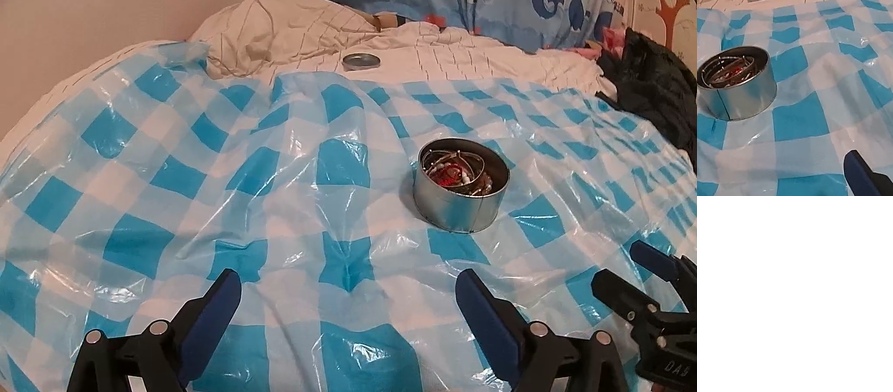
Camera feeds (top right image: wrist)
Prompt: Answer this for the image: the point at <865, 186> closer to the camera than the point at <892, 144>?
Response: yes

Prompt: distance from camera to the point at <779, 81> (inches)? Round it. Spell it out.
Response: twelve inches

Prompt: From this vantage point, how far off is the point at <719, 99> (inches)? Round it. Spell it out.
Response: nine inches

